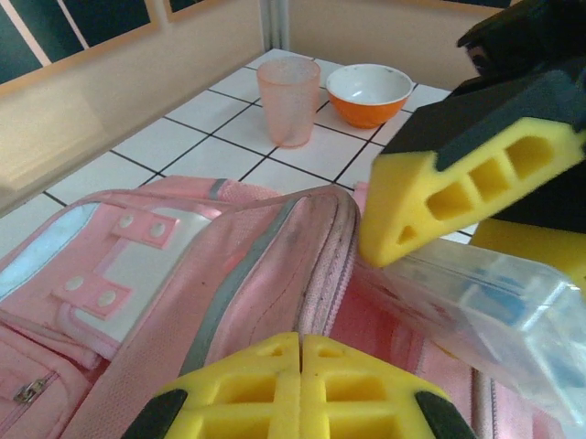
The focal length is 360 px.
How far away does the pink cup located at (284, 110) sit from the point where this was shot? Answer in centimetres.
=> 43.9
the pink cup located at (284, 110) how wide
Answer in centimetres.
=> 6.9
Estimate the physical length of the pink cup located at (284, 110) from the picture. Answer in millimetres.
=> 113
